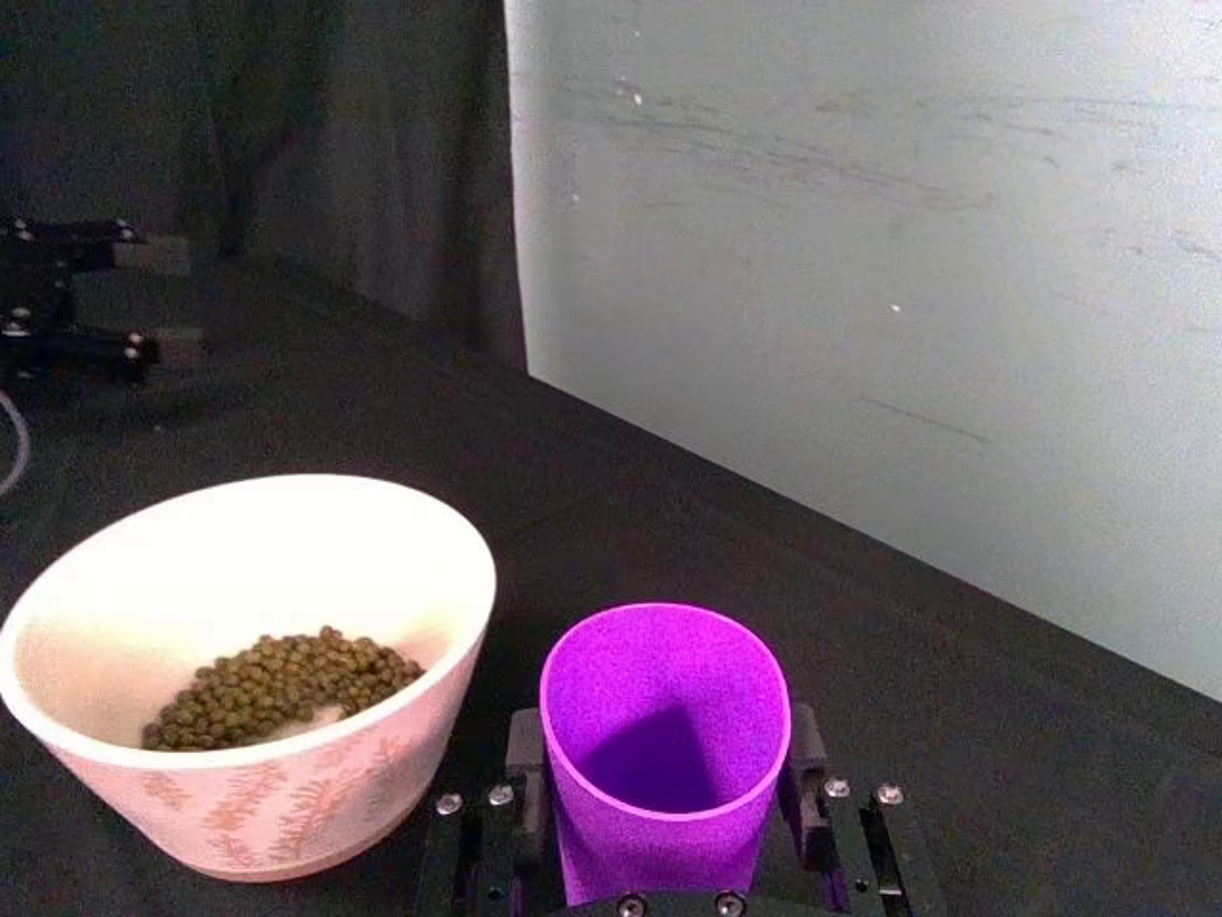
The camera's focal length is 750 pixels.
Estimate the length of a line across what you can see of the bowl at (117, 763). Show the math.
True span ≈ 12.8 cm
Edge pixels: (114, 809), (419, 492)
Span in the image = √((419 - 114)² + (809 - 492)²) = 440 px
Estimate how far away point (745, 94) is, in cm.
69.2
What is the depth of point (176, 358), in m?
0.341
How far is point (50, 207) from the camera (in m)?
0.688
